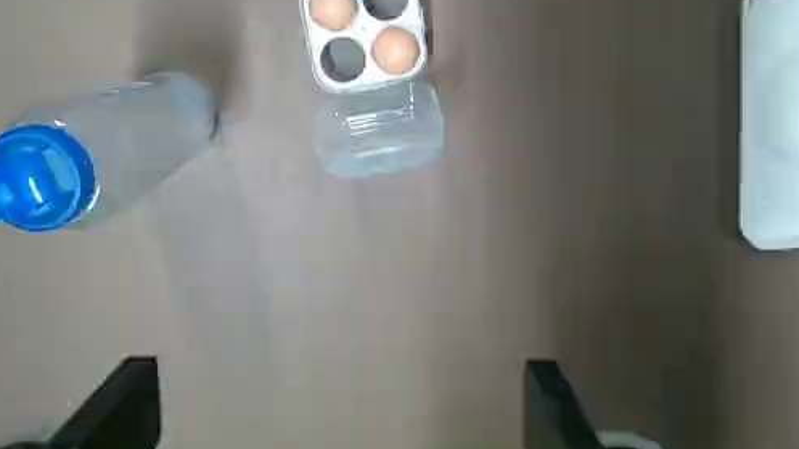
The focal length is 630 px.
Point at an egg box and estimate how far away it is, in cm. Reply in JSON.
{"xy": [364, 21], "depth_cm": 55.0}
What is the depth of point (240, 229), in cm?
62.4
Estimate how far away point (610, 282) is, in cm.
63.1
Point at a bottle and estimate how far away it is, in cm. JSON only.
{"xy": [74, 161], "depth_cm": 36.2}
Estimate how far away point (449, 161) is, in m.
0.606
